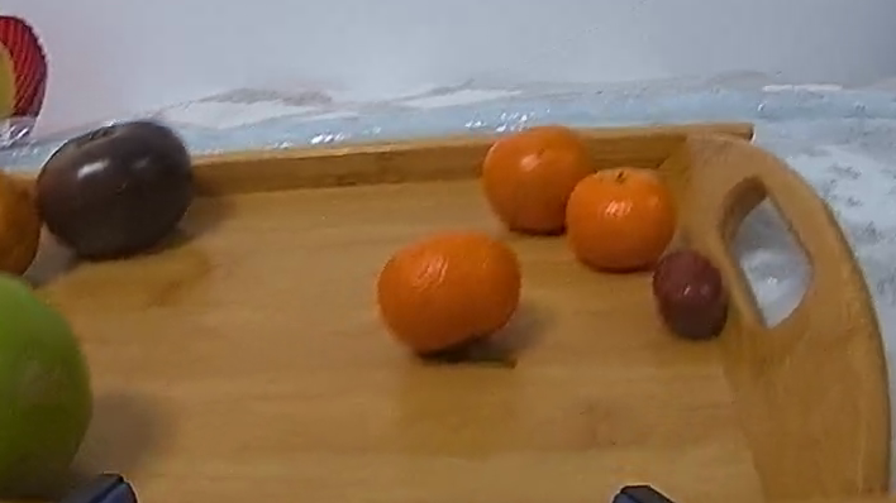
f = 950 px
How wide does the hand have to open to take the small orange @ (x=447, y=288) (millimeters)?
About 40 millimeters across.
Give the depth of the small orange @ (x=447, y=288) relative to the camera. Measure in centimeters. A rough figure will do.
25 centimeters.
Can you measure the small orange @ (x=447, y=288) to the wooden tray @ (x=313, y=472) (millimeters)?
Around 61 millimeters, point to point.
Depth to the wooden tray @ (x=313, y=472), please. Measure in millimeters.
Looks like 231 millimeters.
